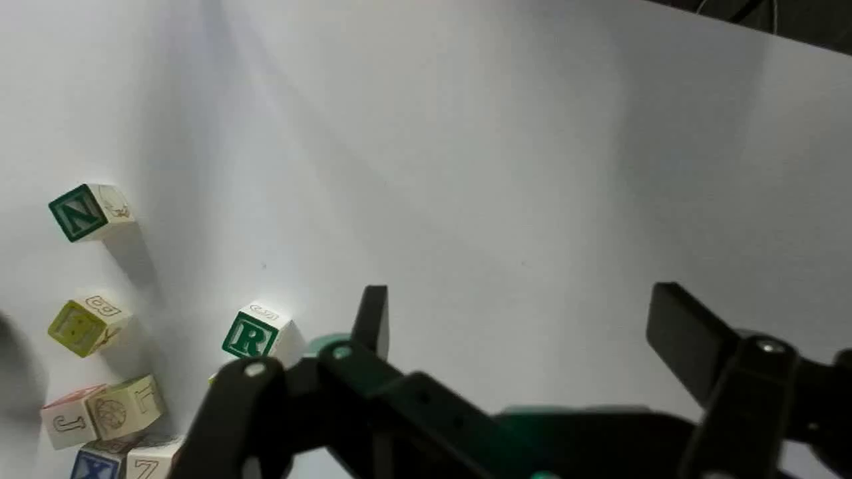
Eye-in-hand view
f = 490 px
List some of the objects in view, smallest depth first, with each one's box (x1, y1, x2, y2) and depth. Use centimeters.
- wooden alphabet block: [49, 184, 135, 242], 31.4 cm
- wooden alphabet block: [48, 295, 132, 357], 32.0 cm
- wooden alphabet block: [222, 303, 306, 367], 32.2 cm
- wooden alphabet block: [41, 385, 106, 450], 32.6 cm
- wooden alphabet block: [87, 375, 164, 440], 32.8 cm

